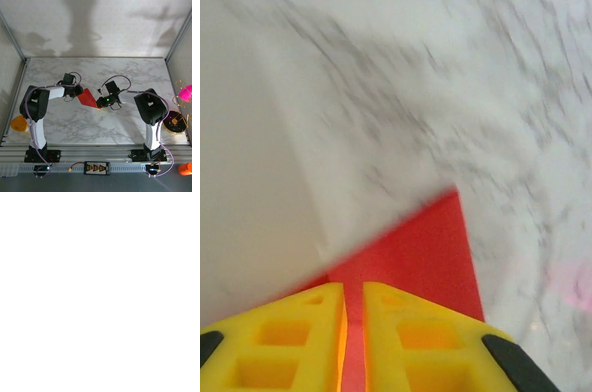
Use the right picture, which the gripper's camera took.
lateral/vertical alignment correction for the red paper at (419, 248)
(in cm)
right: 2.0 cm / up: 0.7 cm

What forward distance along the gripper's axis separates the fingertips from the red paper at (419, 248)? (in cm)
1.4 cm

